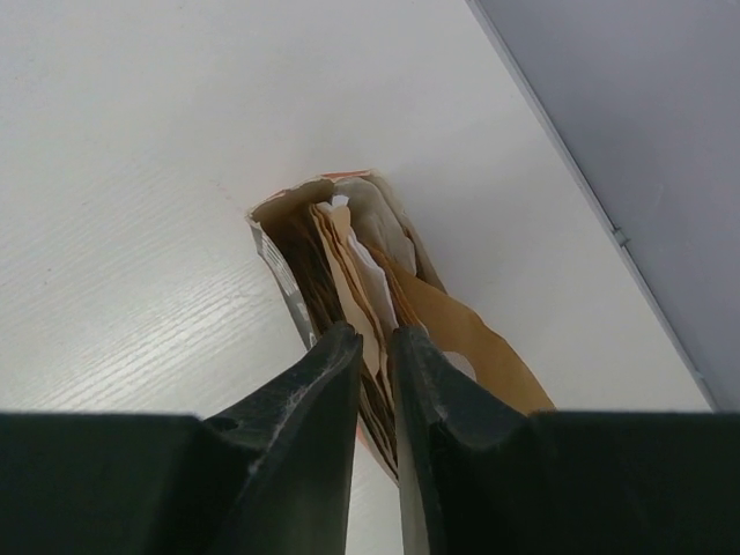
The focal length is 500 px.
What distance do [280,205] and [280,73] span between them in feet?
0.558

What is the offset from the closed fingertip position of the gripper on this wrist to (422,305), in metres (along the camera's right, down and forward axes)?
(0.018, -0.007, 0.035)

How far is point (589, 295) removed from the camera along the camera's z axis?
1.168 ft

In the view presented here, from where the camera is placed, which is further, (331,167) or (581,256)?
(581,256)

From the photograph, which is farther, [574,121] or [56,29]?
[574,121]

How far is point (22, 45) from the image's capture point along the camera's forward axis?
30.9 centimetres

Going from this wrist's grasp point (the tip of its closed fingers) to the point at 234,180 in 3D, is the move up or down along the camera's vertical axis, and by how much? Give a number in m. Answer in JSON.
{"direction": "up", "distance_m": 0.080}

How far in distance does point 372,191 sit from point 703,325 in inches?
12.55

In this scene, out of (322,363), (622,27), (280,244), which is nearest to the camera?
(322,363)

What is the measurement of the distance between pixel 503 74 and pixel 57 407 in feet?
1.201

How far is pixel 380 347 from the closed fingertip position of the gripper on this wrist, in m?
0.015

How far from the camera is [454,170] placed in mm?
345

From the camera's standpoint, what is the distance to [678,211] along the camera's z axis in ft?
1.113

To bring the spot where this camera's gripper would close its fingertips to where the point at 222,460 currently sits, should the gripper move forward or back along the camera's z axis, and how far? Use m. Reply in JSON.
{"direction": "back", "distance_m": 0.111}

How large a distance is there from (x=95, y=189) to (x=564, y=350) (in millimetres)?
331

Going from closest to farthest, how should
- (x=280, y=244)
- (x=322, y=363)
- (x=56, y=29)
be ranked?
(x=322, y=363)
(x=280, y=244)
(x=56, y=29)

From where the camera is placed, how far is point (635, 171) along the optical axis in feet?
1.157

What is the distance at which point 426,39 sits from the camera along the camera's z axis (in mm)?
344

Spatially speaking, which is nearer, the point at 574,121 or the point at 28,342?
the point at 28,342

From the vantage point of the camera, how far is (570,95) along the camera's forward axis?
0.361m

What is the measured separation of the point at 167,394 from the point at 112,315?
0.060 metres

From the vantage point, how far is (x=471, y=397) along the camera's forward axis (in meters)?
0.090

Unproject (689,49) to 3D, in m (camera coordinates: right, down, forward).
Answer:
(0.174, -0.124, 0.262)

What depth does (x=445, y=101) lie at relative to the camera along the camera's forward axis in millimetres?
345

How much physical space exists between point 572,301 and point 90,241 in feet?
1.064

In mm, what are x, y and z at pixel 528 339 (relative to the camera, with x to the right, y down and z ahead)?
(113, 44, 349)

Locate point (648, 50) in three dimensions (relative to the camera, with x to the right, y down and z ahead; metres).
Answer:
(0.164, -0.134, 0.285)
